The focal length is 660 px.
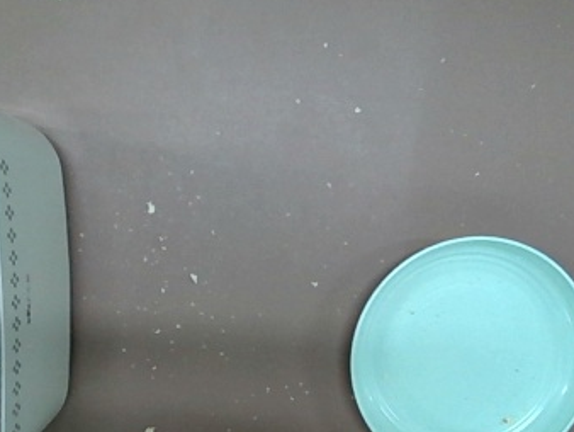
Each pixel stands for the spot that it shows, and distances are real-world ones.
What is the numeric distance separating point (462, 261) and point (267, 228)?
0.160 meters

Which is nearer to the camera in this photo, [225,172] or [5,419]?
[5,419]

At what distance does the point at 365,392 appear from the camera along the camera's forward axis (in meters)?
0.530

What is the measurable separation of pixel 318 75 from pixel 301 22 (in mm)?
42

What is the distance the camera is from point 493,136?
55.1 cm

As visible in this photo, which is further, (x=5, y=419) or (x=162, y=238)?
(x=162, y=238)

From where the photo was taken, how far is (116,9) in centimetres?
52.5

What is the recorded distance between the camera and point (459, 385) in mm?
546

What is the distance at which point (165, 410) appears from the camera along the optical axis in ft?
1.735

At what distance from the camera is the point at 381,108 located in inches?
21.40

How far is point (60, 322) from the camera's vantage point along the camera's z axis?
477mm

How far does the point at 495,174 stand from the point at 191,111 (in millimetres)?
250

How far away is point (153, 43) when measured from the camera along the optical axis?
0.528 m

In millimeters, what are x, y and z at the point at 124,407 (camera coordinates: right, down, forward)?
(-135, 159, 526)

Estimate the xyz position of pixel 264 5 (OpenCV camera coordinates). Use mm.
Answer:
(-19, -162, 535)

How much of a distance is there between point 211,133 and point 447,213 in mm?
201

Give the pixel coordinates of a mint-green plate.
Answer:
[476,358]
